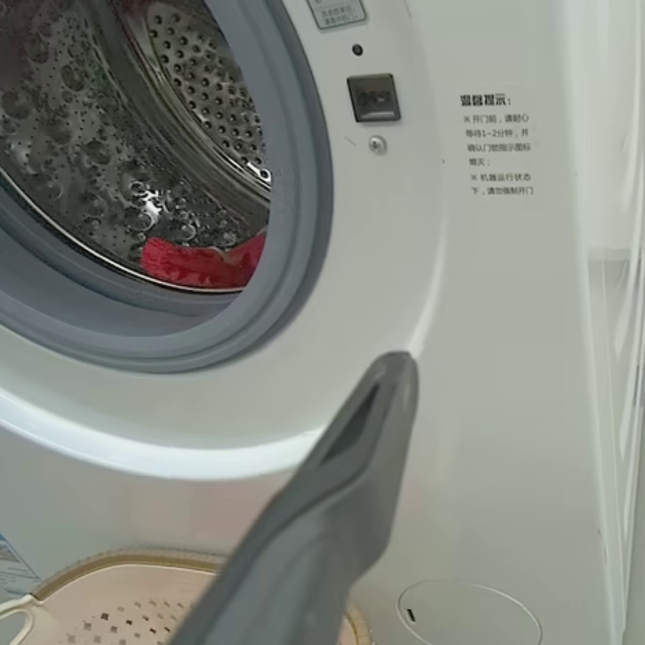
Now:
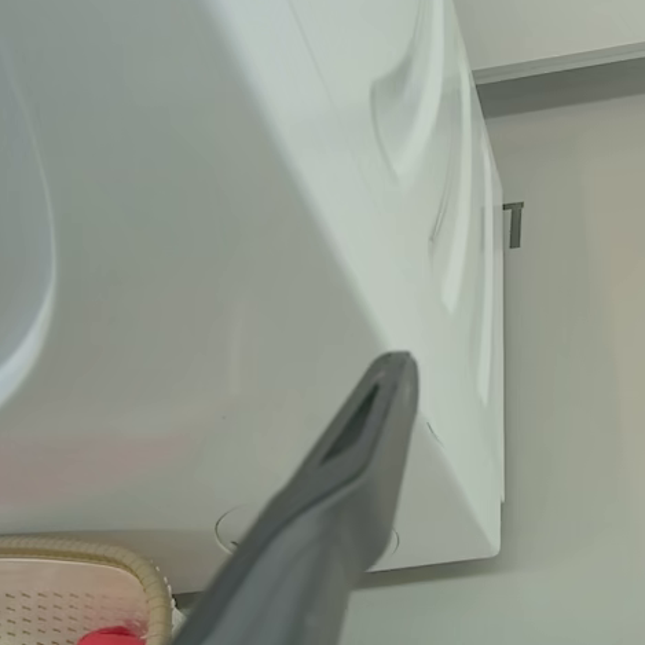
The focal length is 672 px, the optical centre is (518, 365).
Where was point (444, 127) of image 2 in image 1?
[636, 306]
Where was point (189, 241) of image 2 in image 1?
[497, 384]
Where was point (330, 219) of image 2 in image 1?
[599, 389]
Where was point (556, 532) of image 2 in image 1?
out of view
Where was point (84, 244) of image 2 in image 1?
[426, 371]
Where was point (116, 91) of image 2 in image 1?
[498, 288]
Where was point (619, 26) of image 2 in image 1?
out of view
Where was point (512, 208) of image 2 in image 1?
out of view
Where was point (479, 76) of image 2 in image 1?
out of view
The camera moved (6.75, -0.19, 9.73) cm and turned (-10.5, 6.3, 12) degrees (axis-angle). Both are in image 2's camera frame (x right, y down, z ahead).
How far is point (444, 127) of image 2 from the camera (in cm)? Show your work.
In image 1: (636, 306)
Lens distortion: small
With the camera's turn undone = (636, 306) rotated by (10.5, -6.3, -12) degrees = (536, 164)
Disparity in x = 536 - 444 = 92 px
Pixels from centre = 536 - 518 = 18 px
Depth = (focal length * move right - pixels from centre * move ahead) / disparity = (672 * 6.75 - 18 * 9.73) / 92 = (4536 - 175.14) / 92 = 4360.86 / 92 = 47.4 cm
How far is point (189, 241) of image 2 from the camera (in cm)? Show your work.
In image 1: (497, 384)
Lens distortion: small
With the camera's turn undone = (497, 384) rotated by (10.5, -6.3, -12) degrees = (414, 272)
Disparity in x = 414 - 189 = 225 px
Pixels from centre = 414 - 518 = -104 px
Depth = (focal length * move right - pixels from centre * move ahead) / disparity = (672 * 6.75 - (-104) * 9.73) / 225 = (4536 - (-1011.92)) / 225 = 5547.92 / 225 = 24.7 cm
